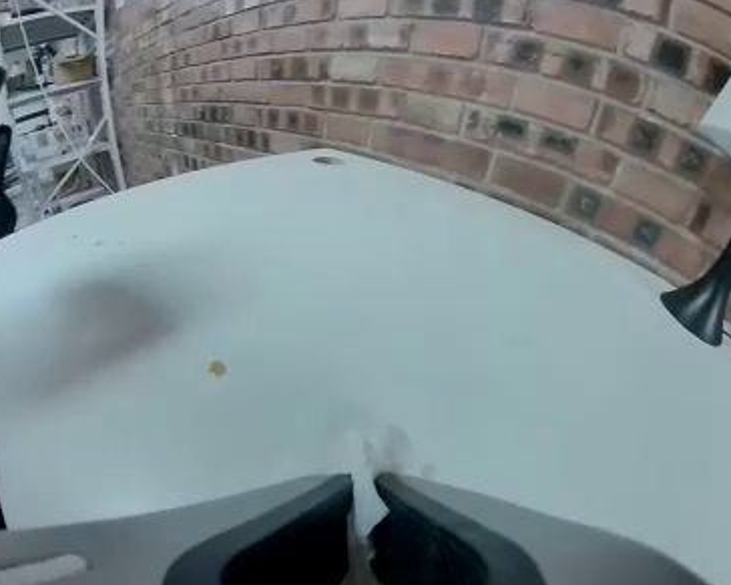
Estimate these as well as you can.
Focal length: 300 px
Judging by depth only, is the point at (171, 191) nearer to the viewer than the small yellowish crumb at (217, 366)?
No.
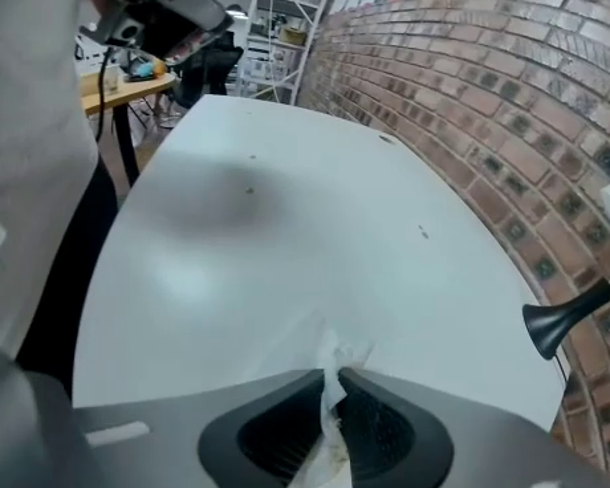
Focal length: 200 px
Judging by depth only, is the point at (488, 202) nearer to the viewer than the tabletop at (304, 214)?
No.
